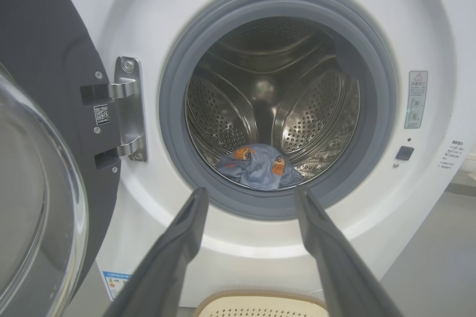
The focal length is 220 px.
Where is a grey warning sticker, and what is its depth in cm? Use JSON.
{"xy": [417, 75], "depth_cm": 26.4}
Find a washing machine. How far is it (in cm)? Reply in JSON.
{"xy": [168, 82], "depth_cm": 25.8}
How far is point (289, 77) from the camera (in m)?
0.581
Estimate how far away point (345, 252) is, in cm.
6.5
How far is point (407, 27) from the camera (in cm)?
23.7
